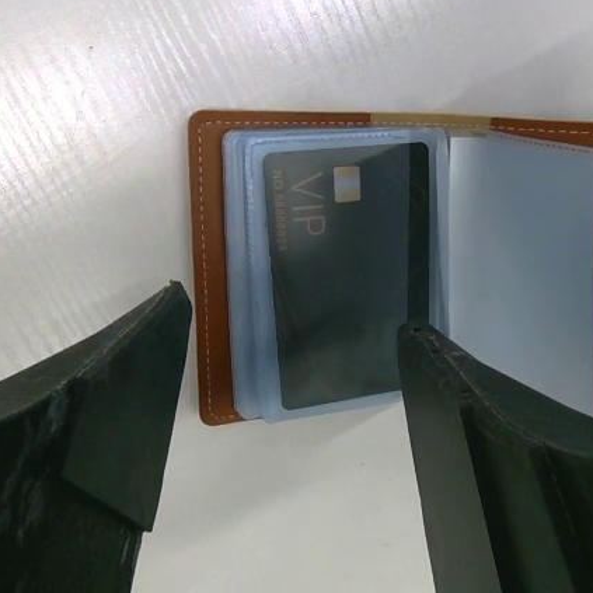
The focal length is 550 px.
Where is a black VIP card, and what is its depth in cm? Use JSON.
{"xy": [345, 208], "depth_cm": 17.2}
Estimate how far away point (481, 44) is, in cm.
17.8
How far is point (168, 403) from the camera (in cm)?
13.9
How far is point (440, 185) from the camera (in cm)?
17.8
